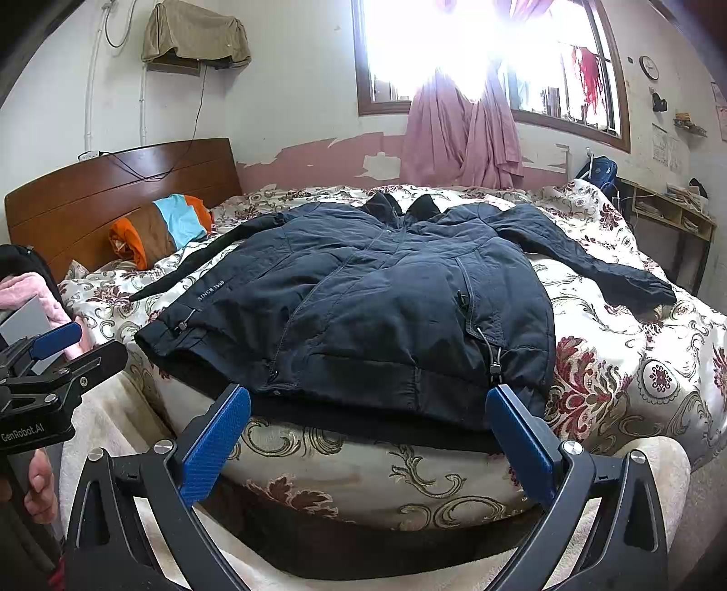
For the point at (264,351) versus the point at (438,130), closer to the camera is the point at (264,351).
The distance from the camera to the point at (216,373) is 0.3 m.
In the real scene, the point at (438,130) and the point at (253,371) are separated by 1.5 m, point to point.
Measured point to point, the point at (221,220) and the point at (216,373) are 1.3 m apart.
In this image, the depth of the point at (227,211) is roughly 1.3 m.
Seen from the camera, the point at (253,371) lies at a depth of 0.3 m.
